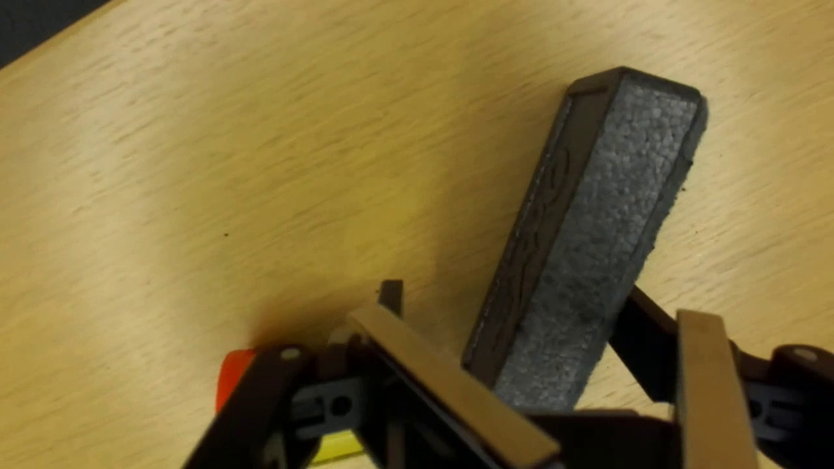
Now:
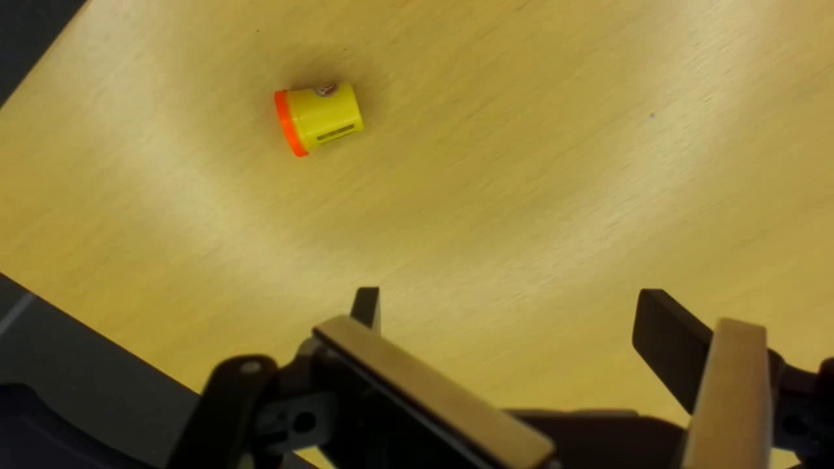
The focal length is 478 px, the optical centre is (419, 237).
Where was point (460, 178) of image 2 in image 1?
out of view
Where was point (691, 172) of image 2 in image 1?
out of view
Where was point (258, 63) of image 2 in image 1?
[199, 291]
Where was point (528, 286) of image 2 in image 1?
out of view
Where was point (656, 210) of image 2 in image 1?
out of view
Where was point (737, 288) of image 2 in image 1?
out of view
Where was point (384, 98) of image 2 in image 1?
hidden
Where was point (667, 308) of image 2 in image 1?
on the gripper
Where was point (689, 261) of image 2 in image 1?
out of view
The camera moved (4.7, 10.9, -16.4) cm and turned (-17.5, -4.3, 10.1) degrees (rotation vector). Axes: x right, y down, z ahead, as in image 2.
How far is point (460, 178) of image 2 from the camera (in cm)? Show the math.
Same point in image 1: out of view, so can't triangulate
Depth ~ 42.4 cm
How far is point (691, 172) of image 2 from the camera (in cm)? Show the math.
Same point in image 1: out of view, so can't triangulate
Depth ~ 42.9 cm
